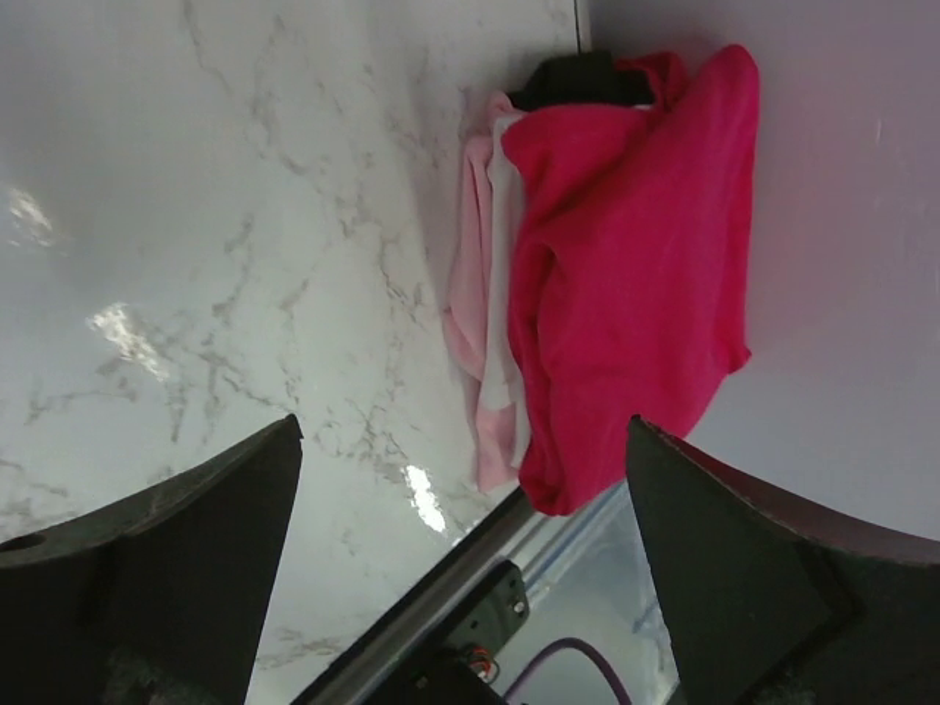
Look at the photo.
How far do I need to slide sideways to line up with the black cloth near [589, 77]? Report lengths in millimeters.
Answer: With respect to the gripper tips, the lateral displacement of the black cloth near [589, 77] is 65 millimeters to the right.
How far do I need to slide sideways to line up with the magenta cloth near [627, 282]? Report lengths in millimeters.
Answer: With respect to the gripper tips, the lateral displacement of the magenta cloth near [627, 282] is 75 millimeters to the right.
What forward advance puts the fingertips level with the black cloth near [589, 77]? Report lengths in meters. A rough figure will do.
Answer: The black cloth near [589, 77] lies ahead of the gripper tips, along the gripper axis, by 0.21 meters.
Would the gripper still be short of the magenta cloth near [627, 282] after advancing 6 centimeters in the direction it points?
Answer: yes
